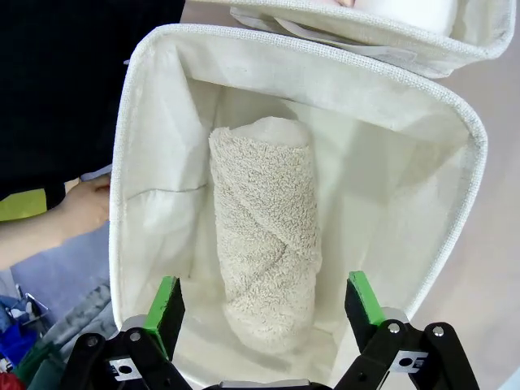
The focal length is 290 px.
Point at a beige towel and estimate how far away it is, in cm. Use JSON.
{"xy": [265, 244], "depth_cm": 23.3}
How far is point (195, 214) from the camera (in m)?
0.319
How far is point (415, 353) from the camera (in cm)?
8.3
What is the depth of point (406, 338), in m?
0.089
